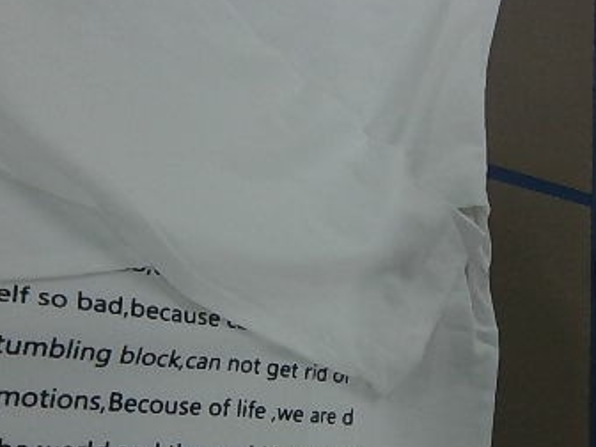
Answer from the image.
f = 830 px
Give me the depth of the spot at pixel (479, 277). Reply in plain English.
Roughly 0.524 metres from the viewpoint.
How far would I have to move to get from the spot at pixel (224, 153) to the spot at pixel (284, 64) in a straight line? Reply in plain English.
roughly 0.067 metres
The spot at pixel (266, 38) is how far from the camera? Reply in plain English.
Its depth is about 0.470 metres.
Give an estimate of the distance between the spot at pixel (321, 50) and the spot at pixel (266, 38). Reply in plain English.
Close to 0.037 metres.
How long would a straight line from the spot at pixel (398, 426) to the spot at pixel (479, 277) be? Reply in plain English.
I'd say 0.110 metres.
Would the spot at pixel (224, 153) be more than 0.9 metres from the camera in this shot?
No.
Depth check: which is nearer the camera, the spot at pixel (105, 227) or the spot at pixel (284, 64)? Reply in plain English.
The spot at pixel (105, 227) is closer.
